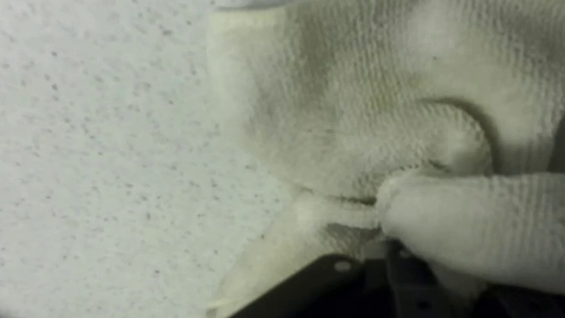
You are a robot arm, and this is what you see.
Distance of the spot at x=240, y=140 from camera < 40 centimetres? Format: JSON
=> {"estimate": true}
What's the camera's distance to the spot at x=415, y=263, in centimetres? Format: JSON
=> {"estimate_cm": 11.9}
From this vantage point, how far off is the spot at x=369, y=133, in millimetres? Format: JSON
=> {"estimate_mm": 159}
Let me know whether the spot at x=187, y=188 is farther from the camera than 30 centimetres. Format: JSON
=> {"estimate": false}
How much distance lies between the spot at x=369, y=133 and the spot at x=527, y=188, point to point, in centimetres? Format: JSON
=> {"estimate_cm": 5.9}
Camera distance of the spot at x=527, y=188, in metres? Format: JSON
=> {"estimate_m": 0.112}
